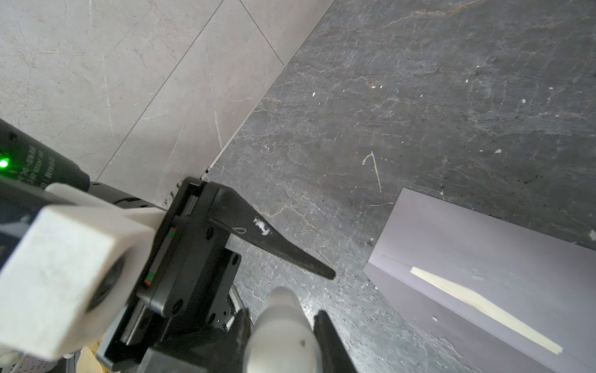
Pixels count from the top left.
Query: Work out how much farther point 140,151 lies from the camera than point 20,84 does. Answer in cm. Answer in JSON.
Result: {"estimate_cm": 17.7}
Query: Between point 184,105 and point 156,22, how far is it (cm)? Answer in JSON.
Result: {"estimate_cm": 16.9}
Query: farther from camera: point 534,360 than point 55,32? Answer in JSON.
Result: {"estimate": false}
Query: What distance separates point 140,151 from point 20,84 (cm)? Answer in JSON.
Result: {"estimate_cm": 22.6}
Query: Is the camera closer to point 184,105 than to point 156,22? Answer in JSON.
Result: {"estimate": false}
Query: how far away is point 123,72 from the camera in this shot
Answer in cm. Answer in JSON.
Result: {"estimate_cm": 48.0}
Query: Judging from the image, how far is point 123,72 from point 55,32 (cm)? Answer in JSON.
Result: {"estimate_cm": 10.9}
